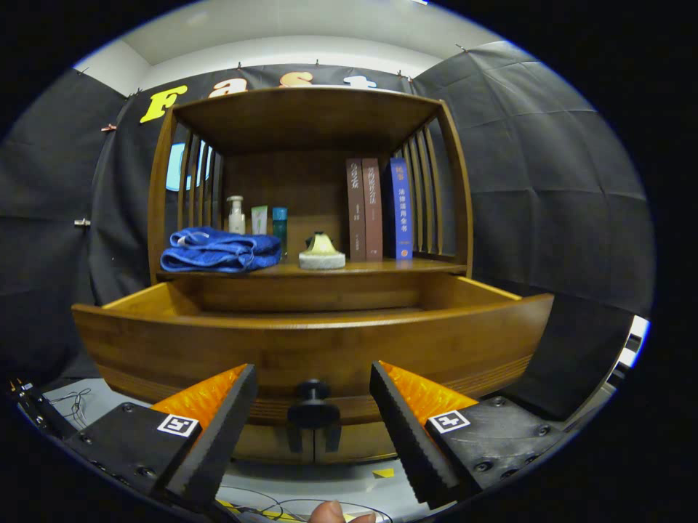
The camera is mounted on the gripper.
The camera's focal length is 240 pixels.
Is the camera closer to the wooden cabinet near (308, 196) than to the blue book near (401, 208)?
Answer: no
Compare the depth of the countertop near (366, 267) and the teal bottle near (280, 226). Which is farther?
Answer: That's the teal bottle.
Of the white pump bottle near (235, 214) and the folded blue towel near (219, 250), which is a longer way from the camera?
Answer: That would be the white pump bottle.
Is the spot at pixel (355, 193) set back farther from the camera than the spot at pixel (385, 154)?
Answer: no
